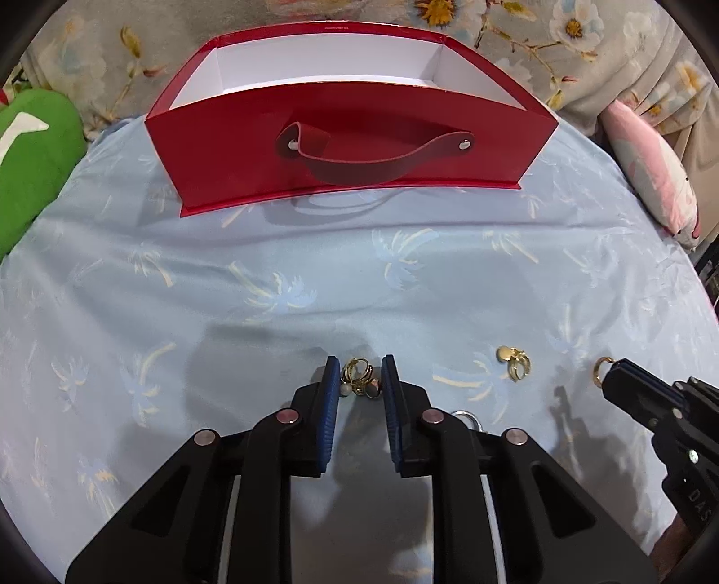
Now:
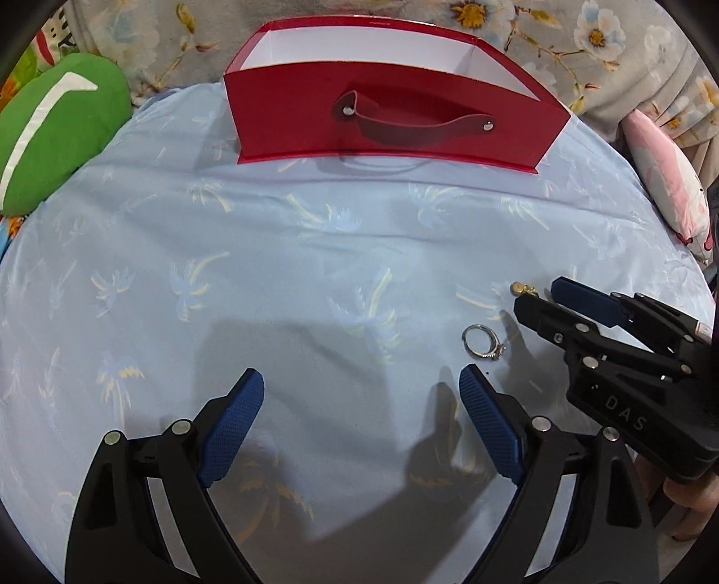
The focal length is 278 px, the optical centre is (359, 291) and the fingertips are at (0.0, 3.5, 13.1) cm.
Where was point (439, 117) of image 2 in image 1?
[406, 140]
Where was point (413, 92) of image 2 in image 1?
[372, 114]
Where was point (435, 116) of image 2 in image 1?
[401, 138]
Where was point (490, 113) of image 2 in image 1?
[466, 130]
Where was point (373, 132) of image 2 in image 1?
[326, 170]
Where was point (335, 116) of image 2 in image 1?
[281, 153]
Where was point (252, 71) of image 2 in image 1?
[181, 110]
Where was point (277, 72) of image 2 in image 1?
[210, 107]
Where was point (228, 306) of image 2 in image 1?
[180, 410]
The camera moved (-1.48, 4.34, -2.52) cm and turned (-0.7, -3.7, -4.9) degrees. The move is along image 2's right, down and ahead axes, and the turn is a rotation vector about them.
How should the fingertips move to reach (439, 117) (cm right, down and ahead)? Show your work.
Same point in image 1: (406, 140)
Lens distortion: too large to triangulate
Depth ≈ 19.9 cm
Right of the camera ≈ 6.9 cm
Down from the camera ≈ -15.1 cm
Offset = (right, down, depth) - fingertips = (6.9, -15.1, 19.9) - (0.0, 3.5, 13.1) = (6.9, -18.6, 6.8) cm
Between the fingers? no
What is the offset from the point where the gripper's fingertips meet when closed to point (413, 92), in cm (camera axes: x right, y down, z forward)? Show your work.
Same point in image 1: (372, 114)
Lens distortion: too large to triangulate
Depth ≈ 17.5 cm
Right of the camera ≈ 4.3 cm
Down from the camera ≈ -15.8 cm
Offset = (right, down, depth) - fingertips = (4.3, -15.8, 17.5) - (0.0, 3.5, 13.1) = (4.3, -19.3, 4.4) cm
Between the fingers? no
